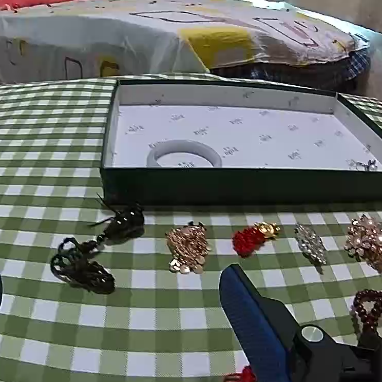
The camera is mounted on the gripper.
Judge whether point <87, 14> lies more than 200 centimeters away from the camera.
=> Nope
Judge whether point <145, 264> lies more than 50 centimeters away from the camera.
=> Nope
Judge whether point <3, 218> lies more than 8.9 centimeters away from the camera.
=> Yep
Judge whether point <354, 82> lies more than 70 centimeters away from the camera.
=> Yep
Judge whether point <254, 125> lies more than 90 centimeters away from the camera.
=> Nope
